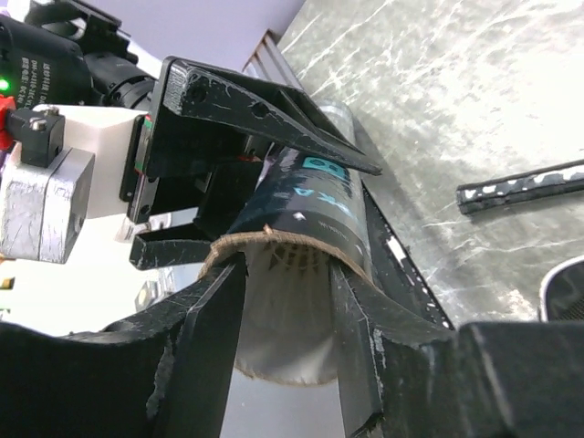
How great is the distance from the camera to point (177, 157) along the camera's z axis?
193 millimetres

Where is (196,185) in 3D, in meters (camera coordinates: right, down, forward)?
(-0.066, -0.020, 0.231)

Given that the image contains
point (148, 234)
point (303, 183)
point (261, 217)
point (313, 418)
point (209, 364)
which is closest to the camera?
point (209, 364)

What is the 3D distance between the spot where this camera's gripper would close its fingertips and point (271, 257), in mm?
23

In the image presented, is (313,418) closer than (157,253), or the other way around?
(157,253)

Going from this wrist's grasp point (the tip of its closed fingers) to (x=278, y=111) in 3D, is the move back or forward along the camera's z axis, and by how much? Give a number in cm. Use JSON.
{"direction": "forward", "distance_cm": 3.7}

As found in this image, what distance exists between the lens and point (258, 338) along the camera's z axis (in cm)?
14.9

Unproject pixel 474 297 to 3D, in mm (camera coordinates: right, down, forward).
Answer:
(164, 75, 332)

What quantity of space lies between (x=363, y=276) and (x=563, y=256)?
0.258 metres

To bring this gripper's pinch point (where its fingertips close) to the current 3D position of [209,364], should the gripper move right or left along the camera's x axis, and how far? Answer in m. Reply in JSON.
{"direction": "left", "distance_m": 0.018}

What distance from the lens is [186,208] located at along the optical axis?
23.5 cm

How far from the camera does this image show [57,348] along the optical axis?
0.041m

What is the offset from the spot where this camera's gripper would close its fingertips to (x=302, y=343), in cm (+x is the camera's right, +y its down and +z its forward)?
(0.7, 3.5, 0.2)

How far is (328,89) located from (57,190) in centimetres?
45.7

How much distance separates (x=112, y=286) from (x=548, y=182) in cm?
244.5

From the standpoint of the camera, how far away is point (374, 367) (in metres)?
0.063

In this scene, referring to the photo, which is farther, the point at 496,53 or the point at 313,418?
the point at 313,418

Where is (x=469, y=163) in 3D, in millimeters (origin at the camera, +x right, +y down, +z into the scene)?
(171, -54, 358)

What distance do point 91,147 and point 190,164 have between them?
0.052m

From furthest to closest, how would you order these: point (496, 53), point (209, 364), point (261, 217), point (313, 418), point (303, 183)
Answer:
point (313, 418)
point (496, 53)
point (303, 183)
point (261, 217)
point (209, 364)

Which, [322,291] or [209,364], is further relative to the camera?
[322,291]

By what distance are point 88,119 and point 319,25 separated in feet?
1.672

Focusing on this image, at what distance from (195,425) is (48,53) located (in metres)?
0.205

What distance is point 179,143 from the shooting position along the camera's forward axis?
189mm

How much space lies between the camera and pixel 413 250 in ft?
1.270

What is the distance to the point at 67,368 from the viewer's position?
43 mm

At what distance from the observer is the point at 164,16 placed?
0.603 metres
